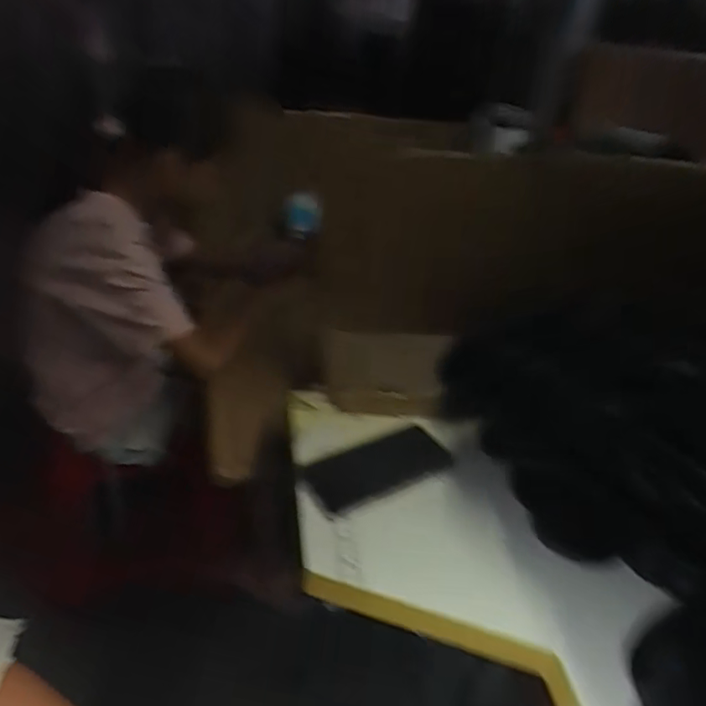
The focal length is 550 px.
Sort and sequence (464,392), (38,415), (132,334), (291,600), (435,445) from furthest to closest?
(291,600), (38,415), (132,334), (464,392), (435,445)

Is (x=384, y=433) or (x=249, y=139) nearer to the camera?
(x=384, y=433)

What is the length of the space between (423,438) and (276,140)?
27.08 inches

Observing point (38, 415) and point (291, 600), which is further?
point (291, 600)

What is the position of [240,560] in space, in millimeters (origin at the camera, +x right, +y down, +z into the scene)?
(-217, 399, 1050)

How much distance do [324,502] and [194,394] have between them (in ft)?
1.627

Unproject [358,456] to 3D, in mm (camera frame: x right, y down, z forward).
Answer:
(6, 117, 617)

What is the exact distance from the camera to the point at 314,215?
1.149 m

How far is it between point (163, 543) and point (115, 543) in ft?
0.296

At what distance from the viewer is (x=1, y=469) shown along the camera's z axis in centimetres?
97.9

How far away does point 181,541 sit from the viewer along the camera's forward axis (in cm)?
104.0

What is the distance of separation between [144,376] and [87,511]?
29.5cm

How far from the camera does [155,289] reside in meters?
0.765

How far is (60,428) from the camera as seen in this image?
0.909m

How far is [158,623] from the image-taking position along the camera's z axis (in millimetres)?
1065

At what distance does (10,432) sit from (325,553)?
0.722 meters

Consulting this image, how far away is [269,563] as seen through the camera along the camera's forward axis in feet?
3.427

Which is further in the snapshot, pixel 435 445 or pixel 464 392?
pixel 464 392

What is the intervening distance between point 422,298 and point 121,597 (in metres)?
0.928

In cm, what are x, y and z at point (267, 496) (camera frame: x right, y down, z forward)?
(-15.4, 25.8, 97.9)

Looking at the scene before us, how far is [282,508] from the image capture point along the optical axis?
988mm

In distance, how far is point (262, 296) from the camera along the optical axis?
36.23 inches

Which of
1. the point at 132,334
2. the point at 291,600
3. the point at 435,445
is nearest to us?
the point at 435,445
